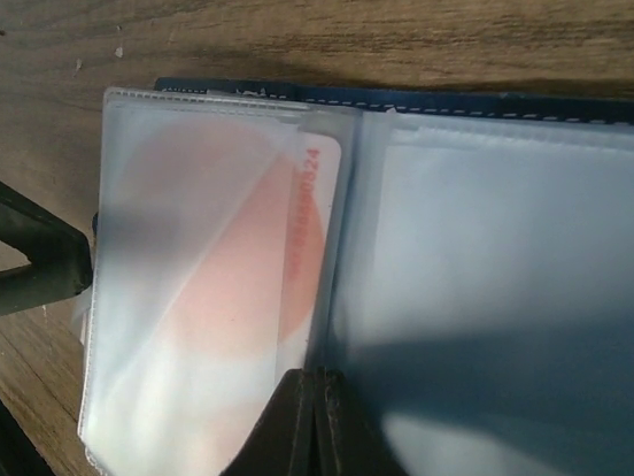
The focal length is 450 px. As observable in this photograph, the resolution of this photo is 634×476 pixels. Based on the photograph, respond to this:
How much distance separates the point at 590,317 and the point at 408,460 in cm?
4.0

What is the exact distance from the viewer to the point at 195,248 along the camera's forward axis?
3.96 inches

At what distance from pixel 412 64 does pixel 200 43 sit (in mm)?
69

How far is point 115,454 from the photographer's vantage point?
4.68 inches

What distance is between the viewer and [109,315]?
0.114 m

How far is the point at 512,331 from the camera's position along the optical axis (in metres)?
0.068

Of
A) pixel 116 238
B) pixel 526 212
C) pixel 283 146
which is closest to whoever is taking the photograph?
pixel 526 212

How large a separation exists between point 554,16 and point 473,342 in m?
0.053

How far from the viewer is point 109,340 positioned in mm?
115

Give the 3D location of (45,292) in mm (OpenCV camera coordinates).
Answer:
(-69, 14, 111)

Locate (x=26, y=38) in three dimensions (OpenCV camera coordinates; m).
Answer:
(-0.138, -0.095, 0.207)

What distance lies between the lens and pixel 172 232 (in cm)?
10.2

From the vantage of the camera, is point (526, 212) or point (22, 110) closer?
point (526, 212)

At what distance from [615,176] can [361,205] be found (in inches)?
1.55

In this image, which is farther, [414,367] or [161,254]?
[161,254]

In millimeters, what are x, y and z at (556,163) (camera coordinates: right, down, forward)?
(33, -10, 62)

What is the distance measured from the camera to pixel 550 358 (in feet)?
0.212

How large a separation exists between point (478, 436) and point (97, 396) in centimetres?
9.8

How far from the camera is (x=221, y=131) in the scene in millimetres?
93

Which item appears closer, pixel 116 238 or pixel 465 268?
pixel 465 268

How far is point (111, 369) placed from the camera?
11.7cm

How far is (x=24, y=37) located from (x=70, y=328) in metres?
0.140

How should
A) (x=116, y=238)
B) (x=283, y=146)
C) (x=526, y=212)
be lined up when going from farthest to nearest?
(x=116, y=238)
(x=283, y=146)
(x=526, y=212)
